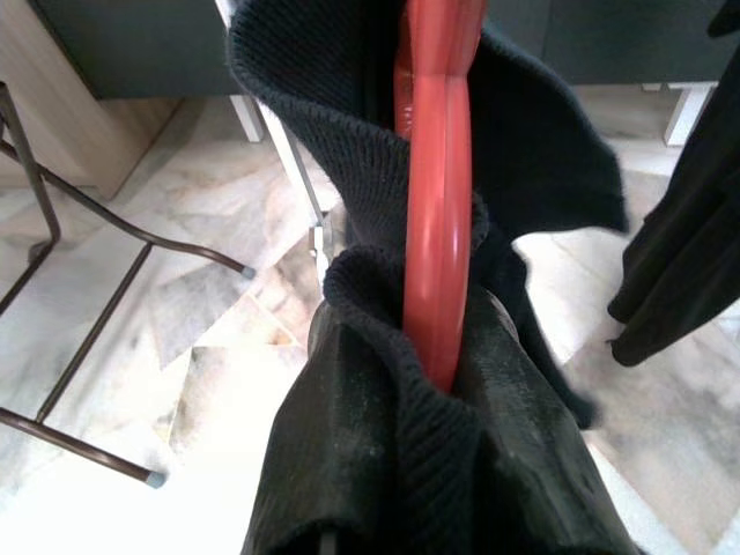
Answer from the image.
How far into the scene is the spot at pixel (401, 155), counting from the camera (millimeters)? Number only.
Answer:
65
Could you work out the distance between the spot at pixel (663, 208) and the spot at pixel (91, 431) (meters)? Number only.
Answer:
1.021
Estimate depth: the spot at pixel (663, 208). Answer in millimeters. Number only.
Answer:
678
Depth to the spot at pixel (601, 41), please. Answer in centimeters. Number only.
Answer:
83.8
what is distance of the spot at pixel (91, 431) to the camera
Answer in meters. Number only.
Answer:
0.834
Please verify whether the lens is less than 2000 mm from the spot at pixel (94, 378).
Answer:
Yes
